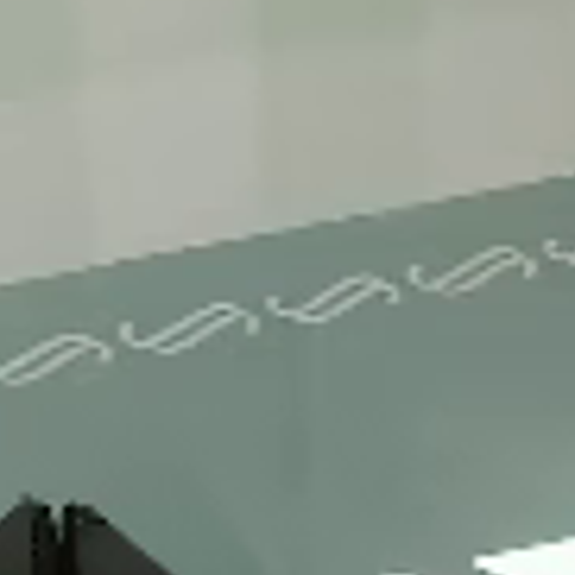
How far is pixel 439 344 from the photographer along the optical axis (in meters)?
0.364

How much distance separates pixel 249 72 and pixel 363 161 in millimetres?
35

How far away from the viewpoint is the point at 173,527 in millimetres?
350

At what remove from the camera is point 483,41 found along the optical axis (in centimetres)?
34.6

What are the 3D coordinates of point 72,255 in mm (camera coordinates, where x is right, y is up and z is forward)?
(-46, 7, 323)

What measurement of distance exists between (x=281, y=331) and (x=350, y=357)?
19mm

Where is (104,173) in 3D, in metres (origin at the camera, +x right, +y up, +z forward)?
(-0.039, 0.024, 0.320)

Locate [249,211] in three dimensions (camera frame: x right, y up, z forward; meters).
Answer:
(-0.008, 0.017, 0.336)

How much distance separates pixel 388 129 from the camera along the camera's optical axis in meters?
0.343

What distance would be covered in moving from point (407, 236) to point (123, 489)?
0.284ft

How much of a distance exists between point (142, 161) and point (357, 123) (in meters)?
0.050

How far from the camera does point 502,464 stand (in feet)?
1.247

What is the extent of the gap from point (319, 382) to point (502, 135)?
7.0 centimetres

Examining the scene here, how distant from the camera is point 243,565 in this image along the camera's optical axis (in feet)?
1.180

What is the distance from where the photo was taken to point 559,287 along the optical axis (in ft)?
1.220

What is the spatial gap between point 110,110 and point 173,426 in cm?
7.4

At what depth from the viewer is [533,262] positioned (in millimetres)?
367

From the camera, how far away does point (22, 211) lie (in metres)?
0.315
